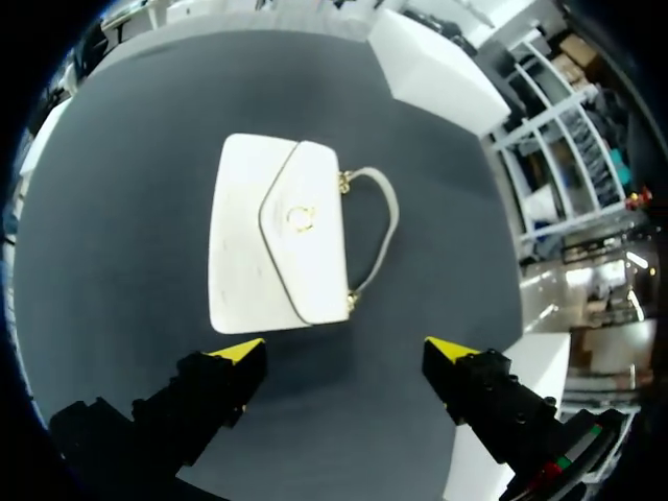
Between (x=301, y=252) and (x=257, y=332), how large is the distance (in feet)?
0.349

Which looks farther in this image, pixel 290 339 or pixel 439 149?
pixel 439 149

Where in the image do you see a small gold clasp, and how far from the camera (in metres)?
[301,218], 0.204 metres

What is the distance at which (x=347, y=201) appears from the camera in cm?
29.3

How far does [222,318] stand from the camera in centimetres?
16.4

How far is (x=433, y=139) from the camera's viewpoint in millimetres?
402

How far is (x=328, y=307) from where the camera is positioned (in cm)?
20.3

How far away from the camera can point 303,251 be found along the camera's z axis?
20.1cm

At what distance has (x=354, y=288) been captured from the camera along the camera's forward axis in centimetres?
27.4

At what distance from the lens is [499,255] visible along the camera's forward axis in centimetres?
41.5

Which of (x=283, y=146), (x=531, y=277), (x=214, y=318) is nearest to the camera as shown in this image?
(x=214, y=318)

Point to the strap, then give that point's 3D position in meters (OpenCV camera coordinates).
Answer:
[392,208], at (0.071, -0.077, 0.317)

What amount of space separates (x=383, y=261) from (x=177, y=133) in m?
0.364

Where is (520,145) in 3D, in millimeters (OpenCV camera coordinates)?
(2326, -1521, 1956)

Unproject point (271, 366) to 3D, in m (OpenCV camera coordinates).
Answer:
(-0.082, 0.120, 0.220)

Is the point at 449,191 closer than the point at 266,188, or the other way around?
the point at 266,188

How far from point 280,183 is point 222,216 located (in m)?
0.064

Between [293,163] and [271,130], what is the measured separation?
0.402ft

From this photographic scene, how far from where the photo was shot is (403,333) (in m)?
0.288
